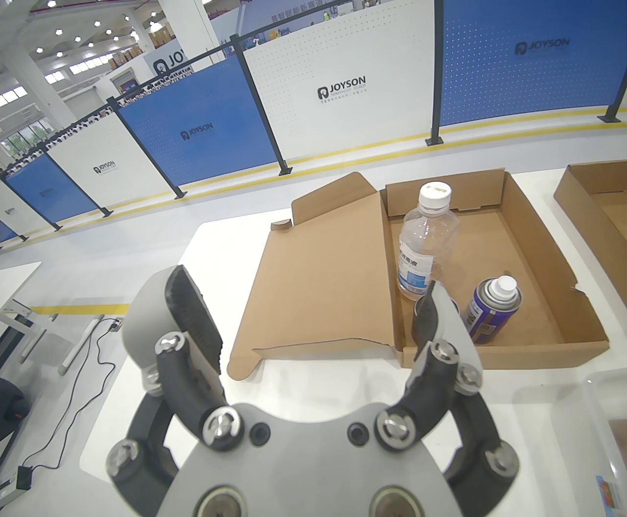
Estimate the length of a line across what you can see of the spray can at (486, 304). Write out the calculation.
Real size ≈ 4.4 cm
Edge pixels: (473, 293), (506, 321)
Size in the image = √((506 - 473)² + (321 - 293)²) = 43 px
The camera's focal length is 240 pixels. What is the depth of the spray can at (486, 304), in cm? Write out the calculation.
Depth = focal length · real size / size in the image = 240 · 4.4 / 43 = 24.6 cm
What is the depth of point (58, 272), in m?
2.556
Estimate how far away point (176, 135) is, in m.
2.369
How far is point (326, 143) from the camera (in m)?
2.274
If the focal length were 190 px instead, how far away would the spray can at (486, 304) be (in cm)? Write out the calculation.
Depth = focal length · real size / size in the image = 190 · 4.4 / 43 = 19.4 cm
